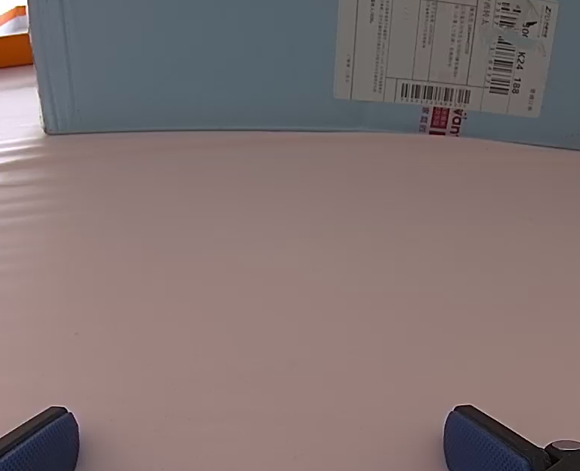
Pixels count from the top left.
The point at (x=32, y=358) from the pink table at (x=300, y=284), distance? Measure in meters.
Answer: Around 0.100 m.
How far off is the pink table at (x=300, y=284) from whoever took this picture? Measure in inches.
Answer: Around 8.2 in.
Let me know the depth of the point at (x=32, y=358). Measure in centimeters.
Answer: Around 17.1 cm.
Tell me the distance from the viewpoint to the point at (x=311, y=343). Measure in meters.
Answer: Around 0.183 m.
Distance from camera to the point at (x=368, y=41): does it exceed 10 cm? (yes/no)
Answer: Yes.
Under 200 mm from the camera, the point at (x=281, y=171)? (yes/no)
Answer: No.
